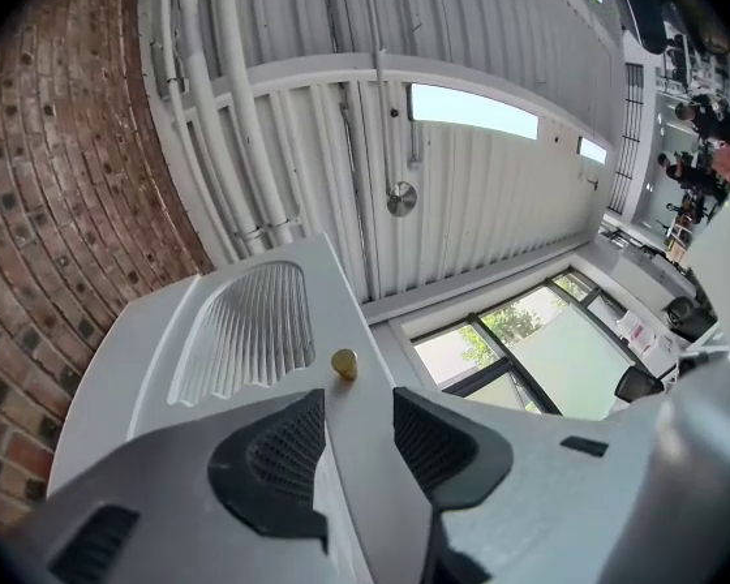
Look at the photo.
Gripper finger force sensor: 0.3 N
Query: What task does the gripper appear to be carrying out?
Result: Reaching for a knob, possibly to open a door
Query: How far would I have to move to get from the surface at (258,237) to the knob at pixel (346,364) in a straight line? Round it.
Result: I'd say 1.0m.
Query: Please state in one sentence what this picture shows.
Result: A gripper with two dark, textured fingers is positioned before a white door-like panel that has a brass-coloured knob and a ribbed inset.
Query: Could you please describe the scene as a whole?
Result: The view is a wide-angle, tilted image of an indoor space with a brick wall on one side and a white ribbed ceiling with exposed pipes. A white panel with a round, gold-coloured knob stands in front of the gripper. Large windows, furniture and several people are visible towards the right.
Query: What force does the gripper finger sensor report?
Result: The gripper finger sensor reports a force of 0.3 N.
